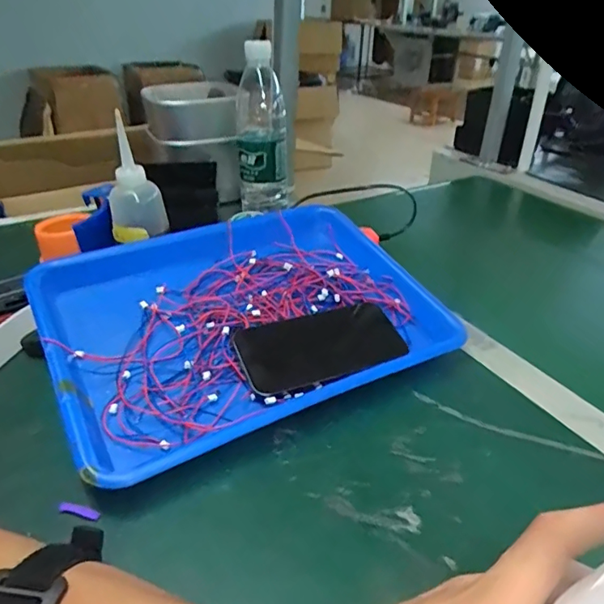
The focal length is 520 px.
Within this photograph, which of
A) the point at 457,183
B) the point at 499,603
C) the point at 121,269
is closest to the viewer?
the point at 499,603

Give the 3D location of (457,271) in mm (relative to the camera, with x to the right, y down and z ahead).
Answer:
(314, -61, 1042)

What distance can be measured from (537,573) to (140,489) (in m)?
0.233

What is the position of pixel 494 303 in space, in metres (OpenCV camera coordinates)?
(0.399, 0.003, 1.070)

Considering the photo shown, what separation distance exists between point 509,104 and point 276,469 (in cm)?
80.2

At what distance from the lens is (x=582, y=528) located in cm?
19.6

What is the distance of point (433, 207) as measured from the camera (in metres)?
0.961

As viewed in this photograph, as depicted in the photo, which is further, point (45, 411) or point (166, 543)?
point (45, 411)

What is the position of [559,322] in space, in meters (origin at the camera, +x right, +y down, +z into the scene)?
(0.527, 0.042, 1.056)

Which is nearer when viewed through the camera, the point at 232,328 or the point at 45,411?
the point at 45,411

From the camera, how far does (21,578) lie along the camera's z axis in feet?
0.756

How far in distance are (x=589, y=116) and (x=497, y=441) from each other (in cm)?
83.5

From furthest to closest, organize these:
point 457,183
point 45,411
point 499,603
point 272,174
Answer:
point 457,183
point 272,174
point 45,411
point 499,603

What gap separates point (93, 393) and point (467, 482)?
285 mm

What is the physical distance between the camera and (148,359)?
42.1 centimetres

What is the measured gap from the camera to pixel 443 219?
979mm

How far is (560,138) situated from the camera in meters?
1.004

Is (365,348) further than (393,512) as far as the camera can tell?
Yes

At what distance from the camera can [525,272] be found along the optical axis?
1.032 m

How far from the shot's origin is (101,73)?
2324mm

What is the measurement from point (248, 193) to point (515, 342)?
0.696 meters

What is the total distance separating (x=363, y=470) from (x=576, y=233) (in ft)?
2.692

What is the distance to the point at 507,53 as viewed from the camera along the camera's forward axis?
85.0 cm
